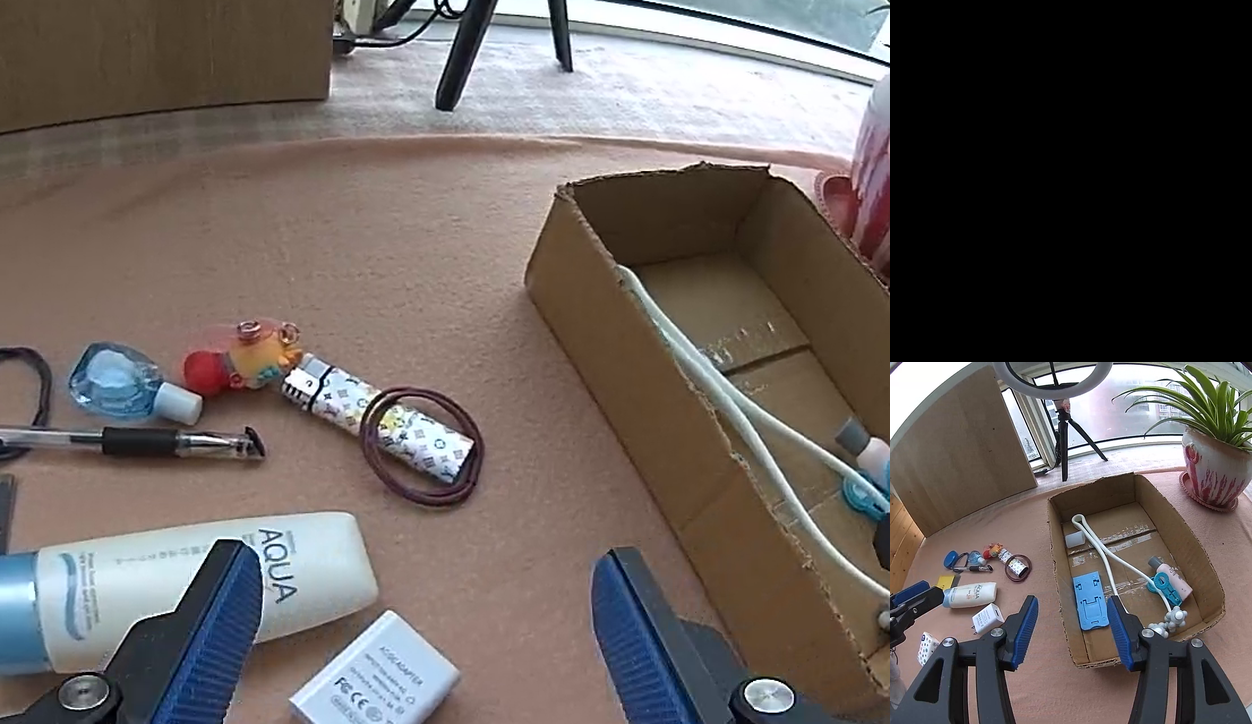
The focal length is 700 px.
Prompt: What's the distance to the pen at 97,444 from the camera position?
Response: The camera is separated from the pen at 97,444 by 9.8 inches.

Prompt: Of the white charger plug at 373,695 and the spot at 743,141, is the latter farther from the camera? Answer yes or no.
Response: yes

Prompt: What depth does the camera see the patterned tube at 391,424 at?
Response: The patterned tube at 391,424 appears at a camera distance of 11.0 inches.

